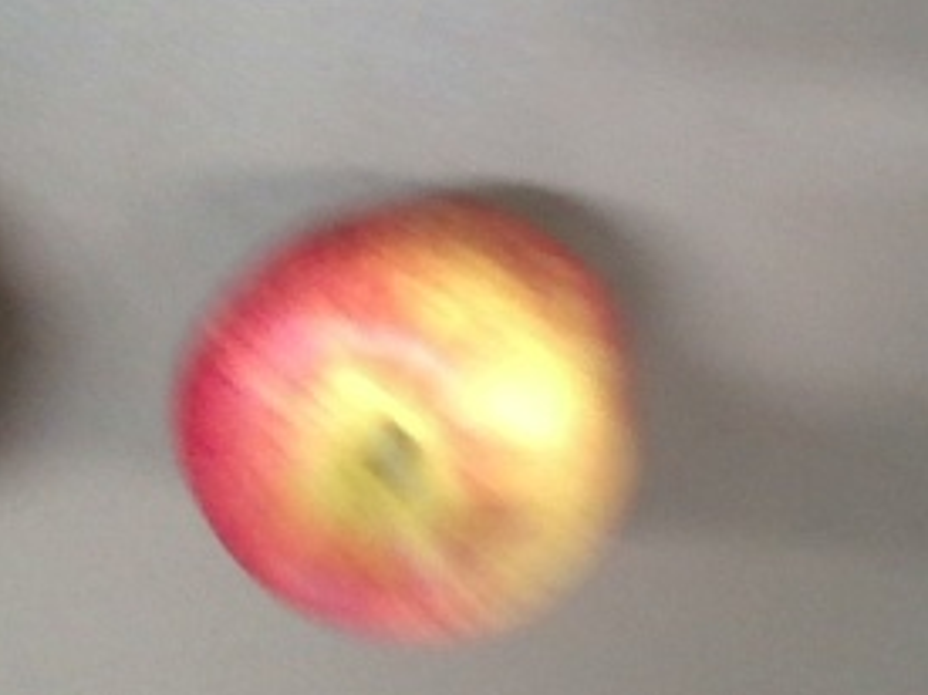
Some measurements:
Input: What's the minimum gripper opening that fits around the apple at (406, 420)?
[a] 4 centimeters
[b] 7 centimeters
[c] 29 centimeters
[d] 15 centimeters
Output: b
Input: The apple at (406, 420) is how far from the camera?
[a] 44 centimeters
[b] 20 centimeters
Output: b
